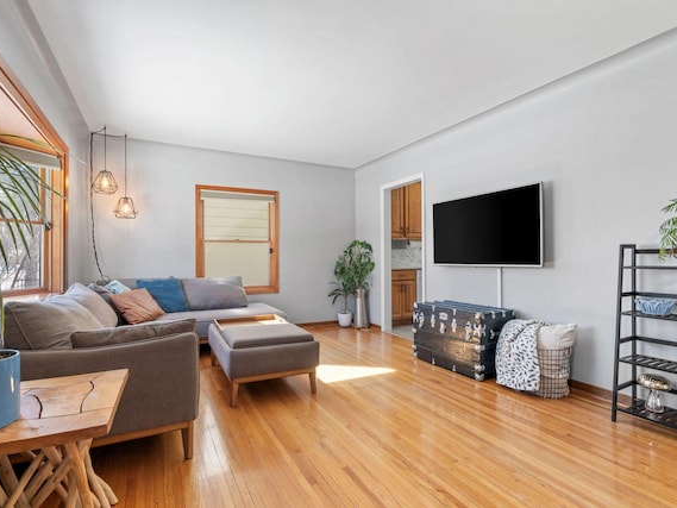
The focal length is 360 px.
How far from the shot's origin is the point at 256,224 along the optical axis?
211 inches

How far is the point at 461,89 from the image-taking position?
3.19m

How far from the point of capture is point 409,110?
143 inches

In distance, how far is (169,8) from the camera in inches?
82.2

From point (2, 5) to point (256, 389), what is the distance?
2.96 m

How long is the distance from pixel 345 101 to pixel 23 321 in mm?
2943

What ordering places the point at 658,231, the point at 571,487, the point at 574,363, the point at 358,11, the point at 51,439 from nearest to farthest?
1. the point at 51,439
2. the point at 571,487
3. the point at 358,11
4. the point at 658,231
5. the point at 574,363

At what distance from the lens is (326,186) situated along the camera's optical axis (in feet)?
19.1

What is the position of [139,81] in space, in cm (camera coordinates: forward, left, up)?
(295, 167, 145)

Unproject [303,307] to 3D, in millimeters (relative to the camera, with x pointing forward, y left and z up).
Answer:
(5600, 548, -835)

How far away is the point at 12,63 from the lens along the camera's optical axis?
201 cm

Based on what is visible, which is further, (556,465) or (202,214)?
(202,214)

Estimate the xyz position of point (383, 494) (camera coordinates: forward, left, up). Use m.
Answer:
(1.68, -0.21, -1.12)

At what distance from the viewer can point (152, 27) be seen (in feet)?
7.40

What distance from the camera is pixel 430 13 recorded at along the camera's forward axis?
2191 mm

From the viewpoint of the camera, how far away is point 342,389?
3013 mm

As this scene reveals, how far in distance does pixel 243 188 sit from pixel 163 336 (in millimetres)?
3584

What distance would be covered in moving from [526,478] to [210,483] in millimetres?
1557

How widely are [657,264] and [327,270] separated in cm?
402

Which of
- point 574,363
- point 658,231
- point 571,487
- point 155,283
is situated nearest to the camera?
point 571,487

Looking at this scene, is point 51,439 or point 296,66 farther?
point 296,66

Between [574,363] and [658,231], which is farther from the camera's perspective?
[574,363]

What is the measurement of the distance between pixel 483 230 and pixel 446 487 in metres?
2.53
